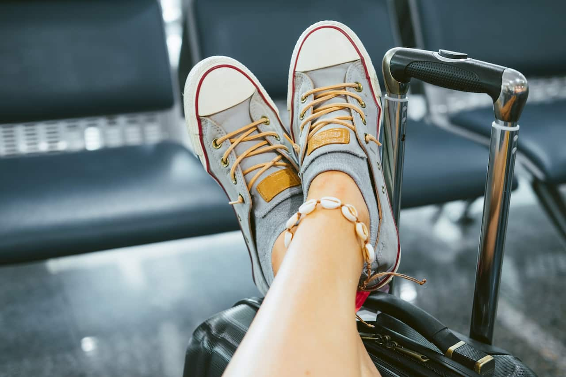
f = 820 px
Input: Teleop here, how wide is the black rubber grip so I can set the jaws, in cm?
Output: 3.1
Input: Estimate the actual length of the black rubber grip. I need it in cm.
Output: 12.5
Input: What is the distance between the camera and the black rubber grip, in cm?
Output: 91.0
